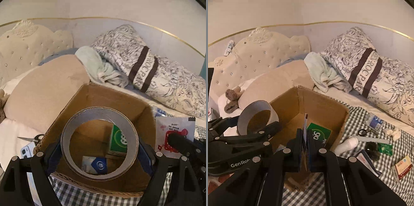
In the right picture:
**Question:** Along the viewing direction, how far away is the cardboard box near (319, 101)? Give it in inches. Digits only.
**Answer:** 13.6

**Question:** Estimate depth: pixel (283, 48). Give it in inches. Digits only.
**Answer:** 43.8

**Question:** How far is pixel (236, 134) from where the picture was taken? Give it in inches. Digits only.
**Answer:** 13.7

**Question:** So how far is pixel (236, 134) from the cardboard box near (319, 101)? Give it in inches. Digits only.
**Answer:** 16.3

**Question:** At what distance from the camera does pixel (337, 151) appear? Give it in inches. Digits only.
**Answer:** 11.6

